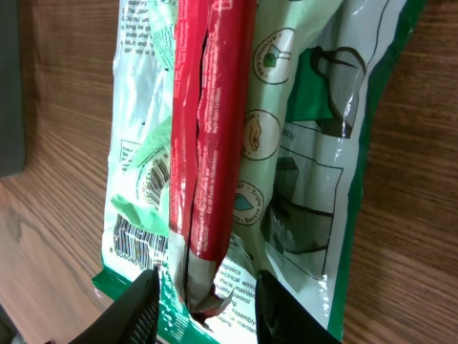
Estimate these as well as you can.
Tell me the horizontal and vertical moves to align the end effector with the red stick pack at (211, 143). Give it in meters. No need to be exact.
=> 0.00 metres right, then 0.05 metres up
